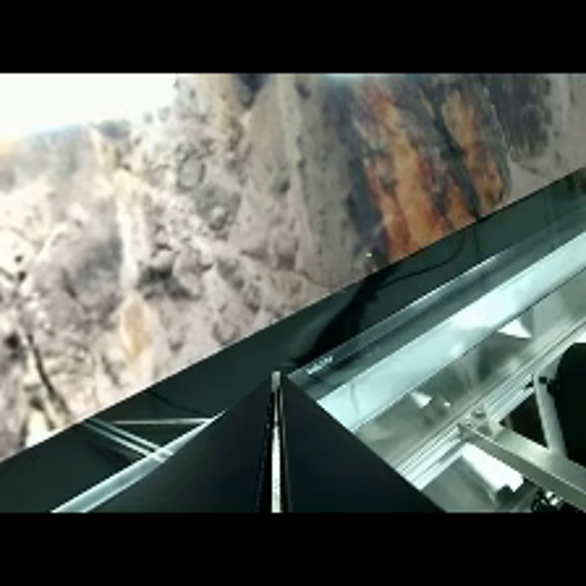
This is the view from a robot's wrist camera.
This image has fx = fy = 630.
What's the depth to the surface at x=537, y=137? Give it in centimeters.
Answer:
About 67.4 cm.
Which is closer to where the photo was taken from, the surface at x=226, y=160 or the surface at x=53, y=378?
Answer:
The closer one is the surface at x=53, y=378.
Camera distance of the surface at x=48, y=364? Give it in centimeters.
Answer:
About 36.8 cm.
Distance between the surface at x=53, y=378 and the surface at x=561, y=469 please
Give it in centimeters.
Answer:
I get 38.0 cm.
What's the depth to the surface at x=561, y=469? Give it in centimeters.
Answer:
48.5 cm.
How far is the surface at x=514, y=160 to the surface at x=48, y=364? Give it in centimeters.
Answer:
Close to 51.1 cm.
The surface at x=252, y=351 and the surface at x=514, y=160: which of them is farther from the lens?
Answer:
The surface at x=514, y=160, it's more distant.
